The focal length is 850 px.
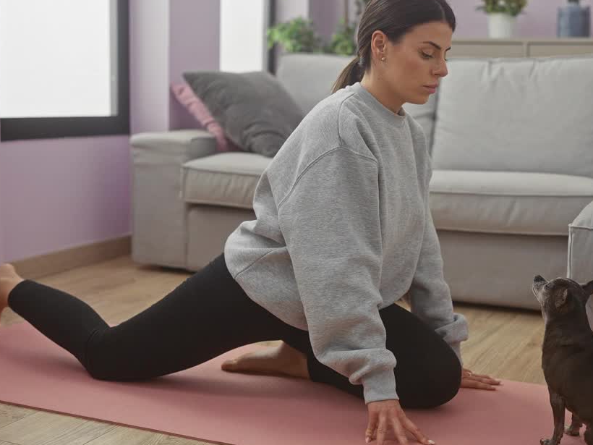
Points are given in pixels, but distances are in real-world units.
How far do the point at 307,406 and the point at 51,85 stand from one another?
2208 mm

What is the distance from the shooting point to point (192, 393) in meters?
1.91

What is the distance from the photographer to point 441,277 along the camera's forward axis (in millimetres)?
1887

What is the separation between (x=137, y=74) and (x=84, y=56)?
29cm

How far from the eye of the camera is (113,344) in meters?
1.90

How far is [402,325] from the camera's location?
1781 mm

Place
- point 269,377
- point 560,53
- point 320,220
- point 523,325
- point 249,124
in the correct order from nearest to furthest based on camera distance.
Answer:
point 320,220, point 269,377, point 523,325, point 249,124, point 560,53

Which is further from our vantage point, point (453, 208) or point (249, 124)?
point (249, 124)

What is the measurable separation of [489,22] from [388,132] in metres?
3.77

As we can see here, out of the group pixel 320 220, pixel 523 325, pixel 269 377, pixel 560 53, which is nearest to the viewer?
pixel 320 220

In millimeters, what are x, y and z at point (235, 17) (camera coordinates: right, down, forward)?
(-364, -1226, 5093)

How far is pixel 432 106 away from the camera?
3.44 metres

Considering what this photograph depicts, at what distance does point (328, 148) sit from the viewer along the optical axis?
1.58 meters

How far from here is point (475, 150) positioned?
322 centimetres

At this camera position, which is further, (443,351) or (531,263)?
(531,263)

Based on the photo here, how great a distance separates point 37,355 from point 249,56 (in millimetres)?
3392

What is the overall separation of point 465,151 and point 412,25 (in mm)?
1698

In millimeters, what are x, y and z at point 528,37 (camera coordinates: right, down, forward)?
(1340, -1063, 4862)

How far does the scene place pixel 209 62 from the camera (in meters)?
4.26

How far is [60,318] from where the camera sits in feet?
6.56

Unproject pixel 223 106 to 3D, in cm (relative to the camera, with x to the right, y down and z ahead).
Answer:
(-29, -46, 342)

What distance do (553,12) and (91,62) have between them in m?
2.96

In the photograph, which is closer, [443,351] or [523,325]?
[443,351]
